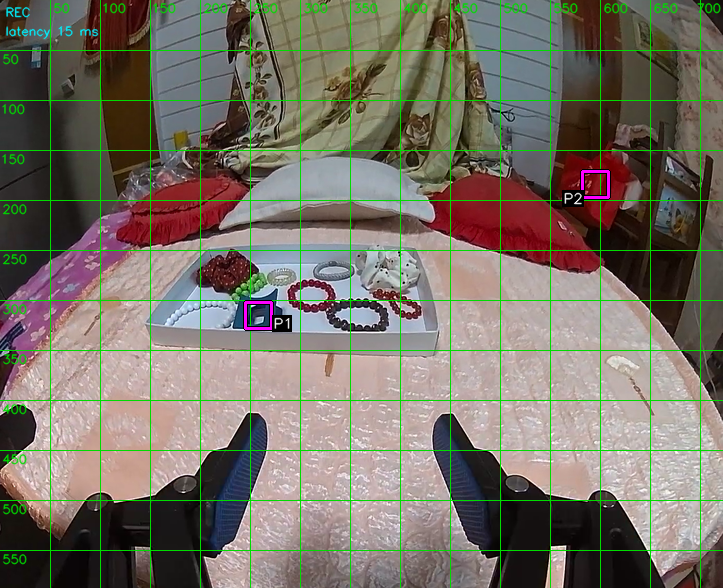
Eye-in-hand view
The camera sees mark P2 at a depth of 92.1 cm.
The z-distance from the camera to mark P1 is 36.3 cm.
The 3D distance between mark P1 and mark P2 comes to 122.7 cm.
